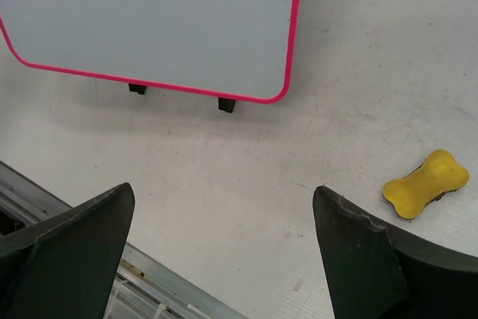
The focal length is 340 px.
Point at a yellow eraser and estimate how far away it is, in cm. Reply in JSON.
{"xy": [426, 185], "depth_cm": 31.5}
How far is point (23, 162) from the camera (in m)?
0.554
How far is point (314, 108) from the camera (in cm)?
39.2
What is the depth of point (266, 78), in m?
0.331
